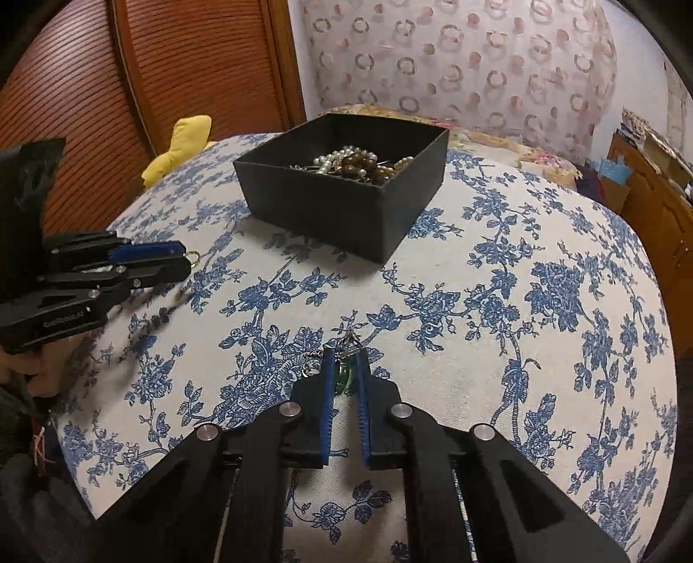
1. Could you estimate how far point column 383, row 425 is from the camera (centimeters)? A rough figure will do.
About 7cm.
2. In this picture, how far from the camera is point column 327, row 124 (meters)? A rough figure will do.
About 0.23m.
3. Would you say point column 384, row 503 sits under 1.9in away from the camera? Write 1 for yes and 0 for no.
0
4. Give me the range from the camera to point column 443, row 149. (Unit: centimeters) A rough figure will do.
About 18cm.
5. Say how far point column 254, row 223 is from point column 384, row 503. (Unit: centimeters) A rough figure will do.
About 22cm.
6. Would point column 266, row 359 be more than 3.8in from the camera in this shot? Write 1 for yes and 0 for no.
1
